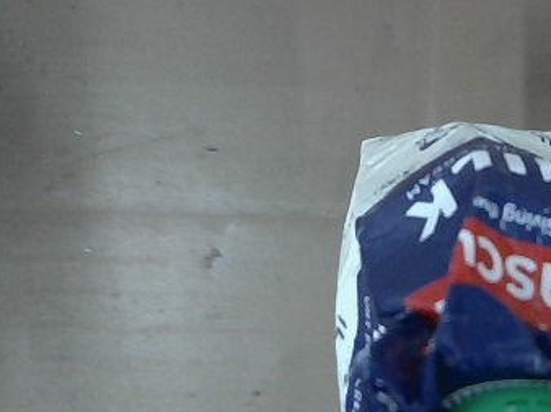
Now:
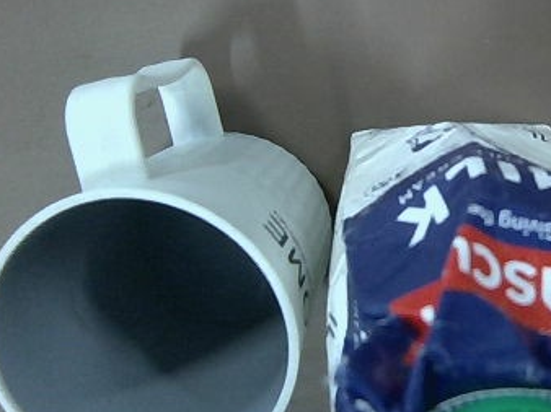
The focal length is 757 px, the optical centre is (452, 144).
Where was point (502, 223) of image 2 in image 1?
moved
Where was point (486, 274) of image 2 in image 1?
moved
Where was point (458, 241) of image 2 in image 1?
moved
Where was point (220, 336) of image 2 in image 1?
out of view
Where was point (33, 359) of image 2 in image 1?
out of view
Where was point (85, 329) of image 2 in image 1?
out of view
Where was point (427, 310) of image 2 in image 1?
moved
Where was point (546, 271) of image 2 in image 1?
moved
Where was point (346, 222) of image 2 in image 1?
moved
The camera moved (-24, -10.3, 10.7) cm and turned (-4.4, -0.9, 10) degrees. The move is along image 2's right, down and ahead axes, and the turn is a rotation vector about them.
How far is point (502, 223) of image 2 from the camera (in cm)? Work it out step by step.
Same point in image 1: it moved, so can't triangulate
Depth by eye: about 14.6 cm
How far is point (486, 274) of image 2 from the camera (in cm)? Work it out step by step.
Same point in image 1: it moved, so can't triangulate
Depth by eye: about 13.3 cm
